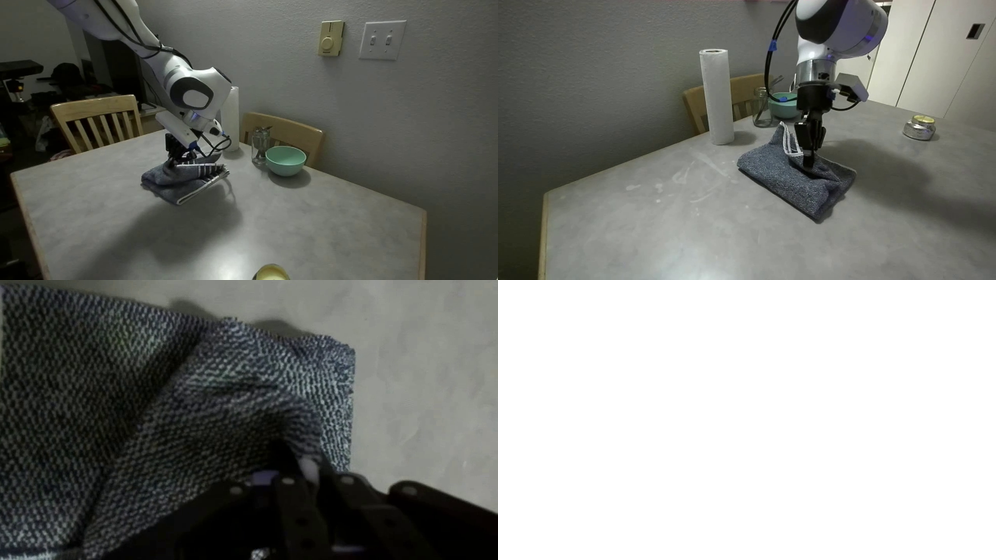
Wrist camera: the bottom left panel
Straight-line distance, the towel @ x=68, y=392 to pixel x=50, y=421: 1.5 centimeters.
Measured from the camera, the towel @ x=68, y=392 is 16.9 centimeters away.
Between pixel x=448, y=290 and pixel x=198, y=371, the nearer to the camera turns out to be pixel x=198, y=371.
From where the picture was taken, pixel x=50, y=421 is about 16.5 centimeters away.
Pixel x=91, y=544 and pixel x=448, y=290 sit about 35.5 centimeters from each other.
